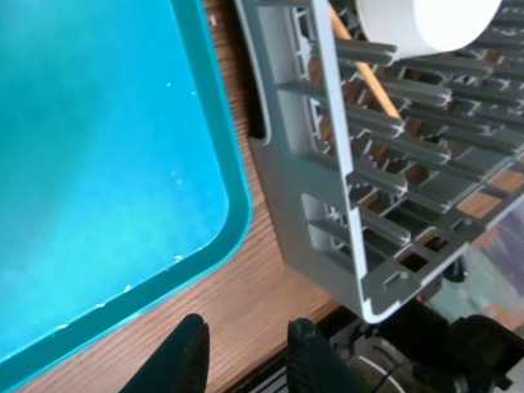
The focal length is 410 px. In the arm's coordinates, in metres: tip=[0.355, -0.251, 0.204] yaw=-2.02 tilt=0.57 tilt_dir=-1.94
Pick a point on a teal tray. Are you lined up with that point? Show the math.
Teal tray: at (46, 197)
Going straight down, the gripper lands at: (67, 128)
Error right in the image ≈ -0.019 m
Error up in the image ≈ -0.043 m
Image right, in the arm's axes = (cos(yaw), sin(yaw)) = (cos(-2.02), sin(-2.02)) = (-0.434, -0.901)
Image up, in the arm's axes = (-sin(yaw), cos(yaw)) = (0.901, -0.434)
Move = error right * image right + error up * image up = -0.019 * (-0.434, -0.901) + (-0.043) * (0.901, -0.434) = (-0.030, 0.036) m
New position = tip + move = (0.355, -0.251) + (-0.030, 0.036) = (0.325, -0.215) m
Length of the move = sqrt((-0.030)^2 + 0.036^2) = 0.047 m
Lined up (within 0.02 m)? 0.047 >= 0.02, so no
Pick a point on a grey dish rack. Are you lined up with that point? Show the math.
Grey dish rack: at (370, 176)
Going straight down, the gripper lands at: (67, 128)
Error right in the image ≈ 0.208 m
Error up in the image ≈ -0.054 m
Image right, in the arm's axes = (cos(yaw), sin(yaw)) = (cos(-2.02), sin(-2.02)) = (-0.434, -0.901)
Image up, in the arm's axes = (-sin(yaw), cos(yaw)) = (0.901, -0.434)
Move = error right * image right + error up * image up = 0.208 * (-0.434, -0.901) + (-0.054) * (0.901, -0.434) = (-0.139, -0.164) m
New position = tip + move = (0.355, -0.251) + (-0.139, -0.164) = (0.216, -0.415) m
Length of the move = sqrt((-0.139)^2 + (-0.164)^2) = 0.215 m
Lined up (within 0.02 m)? 0.215 >= 0.02, so no
